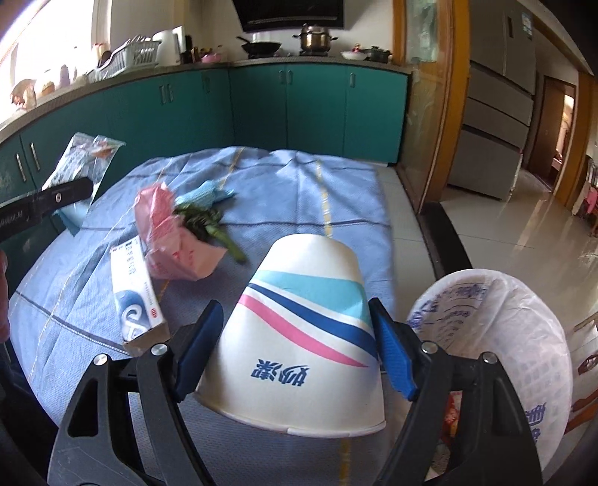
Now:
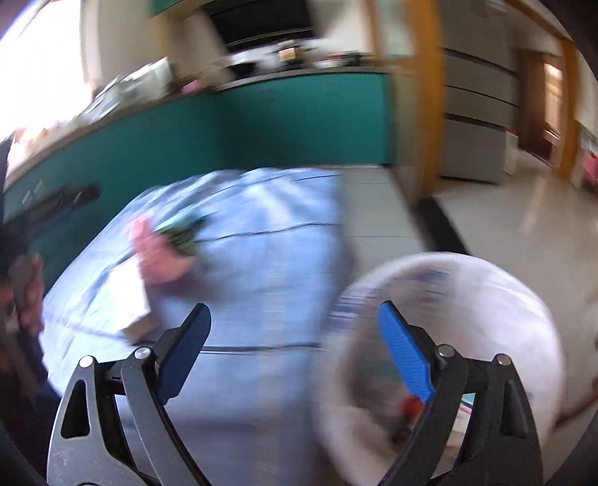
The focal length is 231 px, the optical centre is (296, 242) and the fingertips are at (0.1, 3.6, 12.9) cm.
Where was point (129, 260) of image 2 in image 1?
[131, 241]
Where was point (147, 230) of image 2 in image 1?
[159, 201]
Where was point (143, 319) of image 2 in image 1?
[149, 332]
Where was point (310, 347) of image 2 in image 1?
[379, 370]
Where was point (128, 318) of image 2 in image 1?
[129, 320]
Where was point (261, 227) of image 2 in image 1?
[301, 218]
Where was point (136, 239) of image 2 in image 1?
[144, 212]
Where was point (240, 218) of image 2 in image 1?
[275, 203]
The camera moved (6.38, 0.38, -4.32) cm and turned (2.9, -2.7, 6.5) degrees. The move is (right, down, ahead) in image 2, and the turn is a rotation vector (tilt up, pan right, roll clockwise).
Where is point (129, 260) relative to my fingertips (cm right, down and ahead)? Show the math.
Same point in image 1: (131, 241)
Lens distortion: too large to triangulate
Estimated depth ≈ 25.9 cm
Right of the camera ≈ -23.3 cm
Down from the camera ≈ 2.5 cm
Offset = (right, down, depth) - fingertips = (-23.3, 2.5, 25.9) - (0.1, 3.6, 12.9) = (-23.4, -1.1, 13.0) cm
Between the fingers? no
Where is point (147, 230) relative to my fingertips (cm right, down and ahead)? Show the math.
Same point in image 1: (159, 201)
Lens distortion: too large to triangulate
Estimated depth ≈ 21.4 cm
Right of the camera ≈ -16.4 cm
Down from the camera ≈ -1.4 cm
Offset = (right, down, depth) - fingertips = (-16.4, -1.4, 21.4) - (0.1, 3.6, 12.9) = (-16.5, -5.0, 8.5) cm
Between the fingers? no
